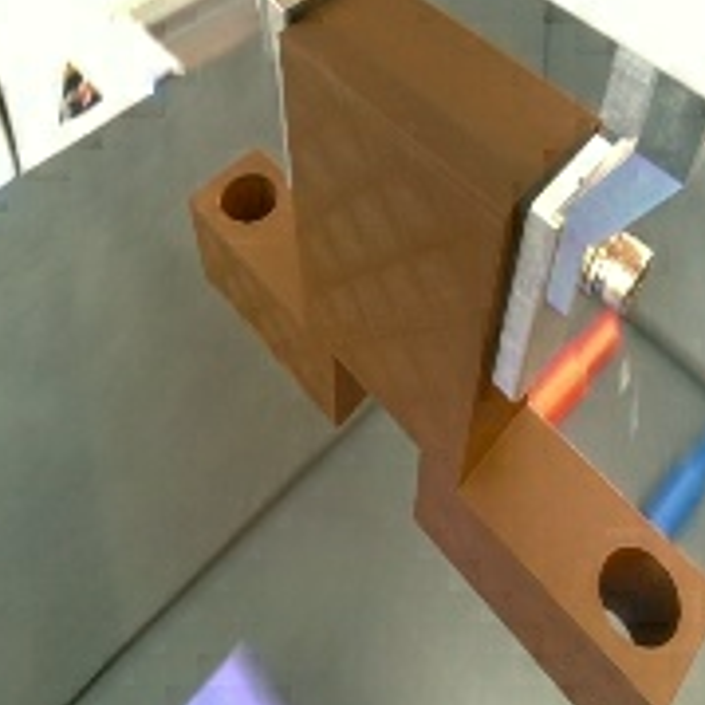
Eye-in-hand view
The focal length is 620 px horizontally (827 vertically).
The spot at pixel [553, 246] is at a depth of 11.0 cm.
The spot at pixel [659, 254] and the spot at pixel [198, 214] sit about 39.2 cm from each other.
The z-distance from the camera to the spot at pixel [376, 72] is 13.4 cm.
